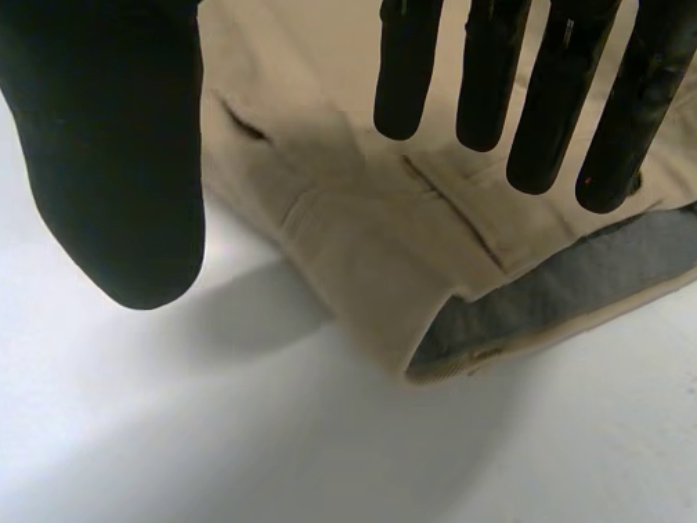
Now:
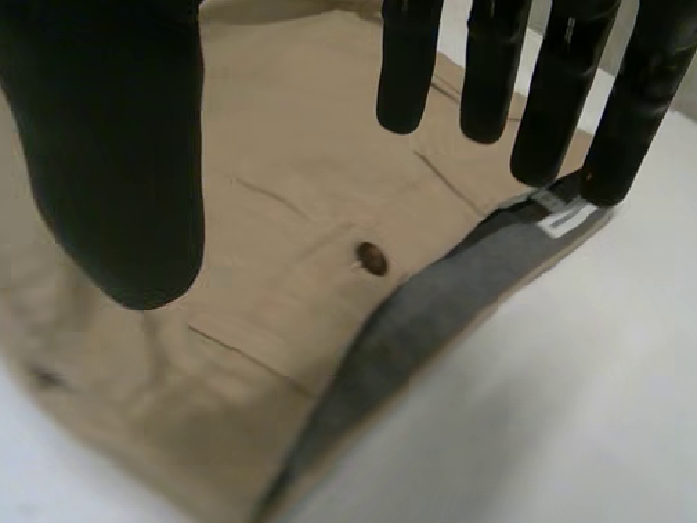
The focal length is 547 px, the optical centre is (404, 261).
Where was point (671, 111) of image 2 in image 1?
out of view
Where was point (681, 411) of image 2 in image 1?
out of view
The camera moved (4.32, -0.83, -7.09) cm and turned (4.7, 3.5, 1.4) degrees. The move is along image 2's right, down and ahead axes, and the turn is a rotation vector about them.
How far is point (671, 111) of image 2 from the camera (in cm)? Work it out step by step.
Match in image 1: out of view, so can't triangulate
Depth by eye ≈ 64.8 cm
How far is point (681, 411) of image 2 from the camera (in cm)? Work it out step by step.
Match in image 1: out of view, so can't triangulate
Depth by eye ≈ 30.6 cm
